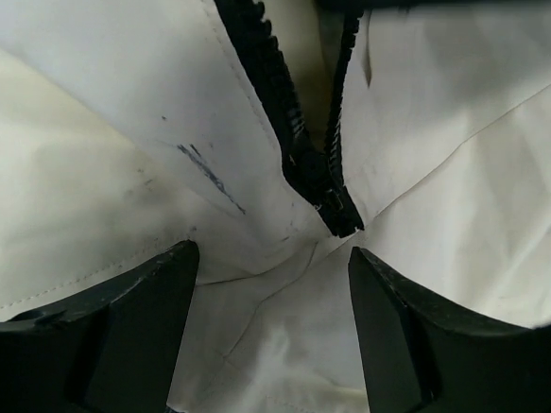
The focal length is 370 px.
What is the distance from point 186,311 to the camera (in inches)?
5.50

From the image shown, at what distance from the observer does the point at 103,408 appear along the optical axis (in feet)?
0.256

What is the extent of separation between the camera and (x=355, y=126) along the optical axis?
154mm

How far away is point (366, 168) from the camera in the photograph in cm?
15.9

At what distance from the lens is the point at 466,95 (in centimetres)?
16.7

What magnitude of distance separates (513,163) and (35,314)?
0.190 m

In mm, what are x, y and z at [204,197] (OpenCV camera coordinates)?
(-28, -4, 147)

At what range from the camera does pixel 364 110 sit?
0.514 feet

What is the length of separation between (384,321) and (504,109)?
12.9 cm

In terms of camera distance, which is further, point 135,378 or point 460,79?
point 460,79

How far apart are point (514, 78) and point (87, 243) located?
0.629 feet

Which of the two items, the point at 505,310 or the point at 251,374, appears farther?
the point at 505,310

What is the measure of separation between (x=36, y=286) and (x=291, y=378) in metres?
0.106

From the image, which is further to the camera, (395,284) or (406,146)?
(406,146)

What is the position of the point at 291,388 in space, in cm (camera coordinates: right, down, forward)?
(0.7, 8.0, 16.0)

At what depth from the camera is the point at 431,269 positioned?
0.559 ft

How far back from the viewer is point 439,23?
0.538 ft

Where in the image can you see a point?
(338, 215)
